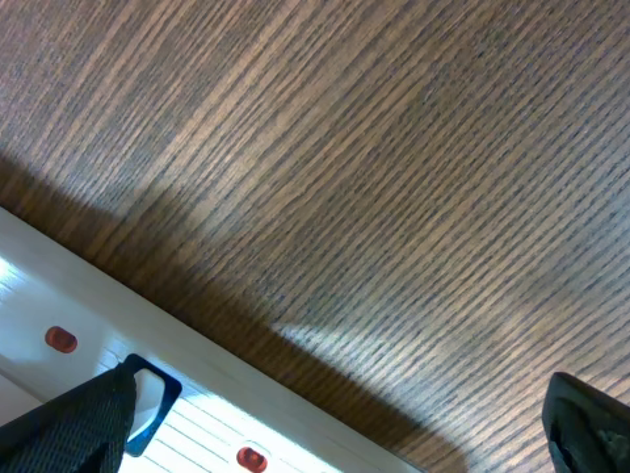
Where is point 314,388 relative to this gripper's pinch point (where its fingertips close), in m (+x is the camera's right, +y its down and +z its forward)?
(-0.005, 0.008, 0.026)

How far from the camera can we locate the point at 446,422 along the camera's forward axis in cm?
11.6

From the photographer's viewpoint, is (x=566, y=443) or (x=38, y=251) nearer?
(x=566, y=443)

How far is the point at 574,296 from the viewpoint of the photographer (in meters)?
0.10

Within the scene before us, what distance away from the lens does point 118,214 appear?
121mm

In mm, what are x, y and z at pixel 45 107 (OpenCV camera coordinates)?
(-73, -35, 119)

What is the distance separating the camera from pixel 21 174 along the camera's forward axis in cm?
12.5

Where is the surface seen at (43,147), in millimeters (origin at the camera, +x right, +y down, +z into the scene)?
(-75, -25, 121)

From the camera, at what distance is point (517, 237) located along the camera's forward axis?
0.10m

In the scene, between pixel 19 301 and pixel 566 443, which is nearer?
pixel 566 443

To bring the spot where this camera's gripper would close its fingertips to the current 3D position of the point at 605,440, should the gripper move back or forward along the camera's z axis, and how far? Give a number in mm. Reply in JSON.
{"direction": "back", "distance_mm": 24}

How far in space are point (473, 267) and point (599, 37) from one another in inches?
2.29

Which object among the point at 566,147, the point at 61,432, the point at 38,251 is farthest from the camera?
the point at 38,251

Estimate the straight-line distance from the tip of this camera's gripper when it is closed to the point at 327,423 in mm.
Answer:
27

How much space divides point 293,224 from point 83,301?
5.5 cm

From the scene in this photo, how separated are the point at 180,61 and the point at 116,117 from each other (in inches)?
0.93

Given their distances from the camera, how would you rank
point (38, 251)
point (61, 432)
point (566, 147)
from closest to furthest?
point (61, 432)
point (566, 147)
point (38, 251)

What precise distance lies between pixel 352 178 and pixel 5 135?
0.321 ft

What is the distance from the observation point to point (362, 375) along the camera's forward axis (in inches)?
4.61

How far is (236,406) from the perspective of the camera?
105 millimetres

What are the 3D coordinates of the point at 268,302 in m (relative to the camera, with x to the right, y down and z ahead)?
(-0.013, 0.018, 0.118)

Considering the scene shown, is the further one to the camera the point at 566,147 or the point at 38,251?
the point at 38,251

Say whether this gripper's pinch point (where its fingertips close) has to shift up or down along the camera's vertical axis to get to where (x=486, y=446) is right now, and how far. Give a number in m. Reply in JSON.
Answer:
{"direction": "down", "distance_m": 0.023}

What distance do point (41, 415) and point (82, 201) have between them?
0.07m

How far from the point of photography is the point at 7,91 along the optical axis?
0.12 metres

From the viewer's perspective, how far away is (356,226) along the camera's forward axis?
109mm
